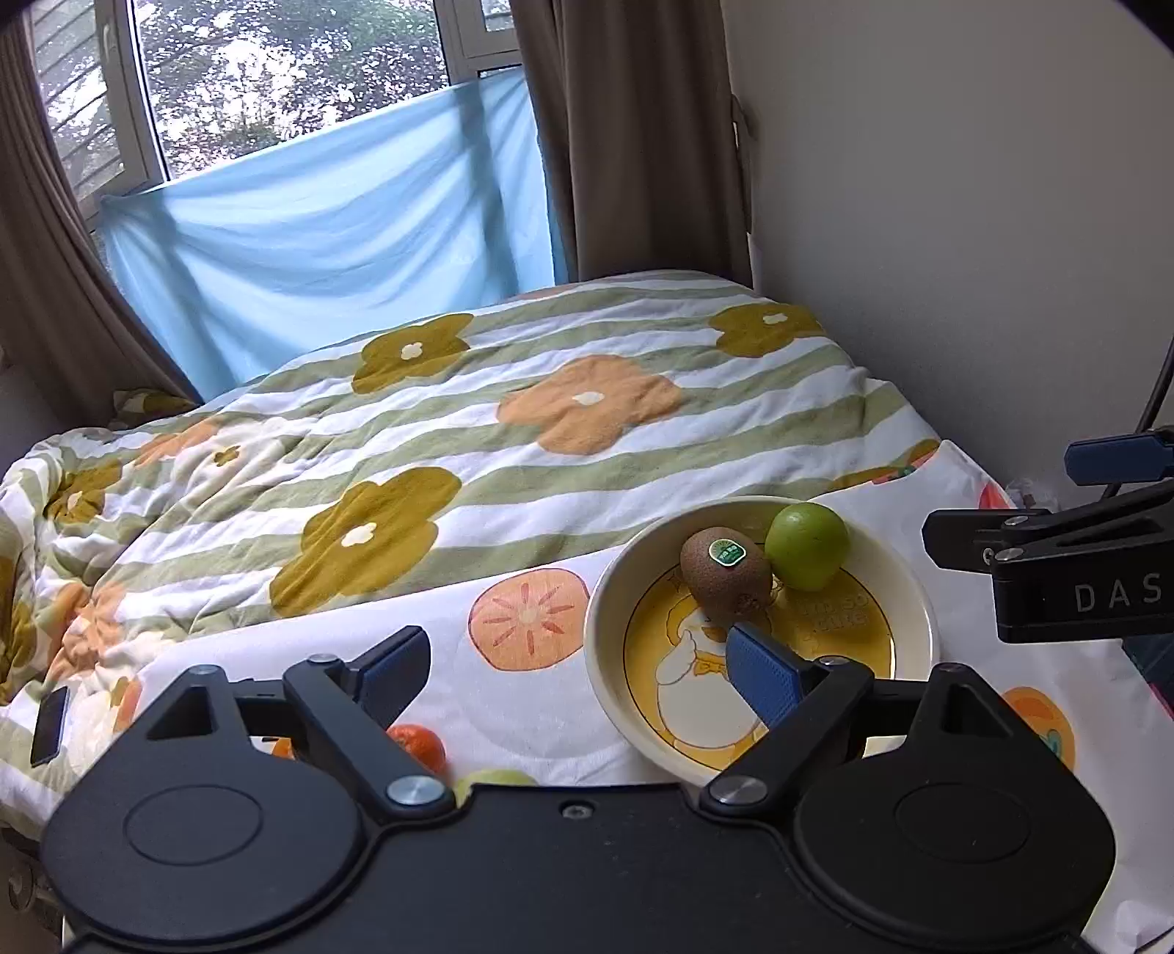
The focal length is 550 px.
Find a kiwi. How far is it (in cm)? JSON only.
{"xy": [731, 594], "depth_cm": 29.6}
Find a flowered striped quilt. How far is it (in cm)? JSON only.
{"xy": [523, 432], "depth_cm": 82.6}
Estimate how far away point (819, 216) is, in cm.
99.9
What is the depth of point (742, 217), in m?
1.262
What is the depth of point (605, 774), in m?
0.263
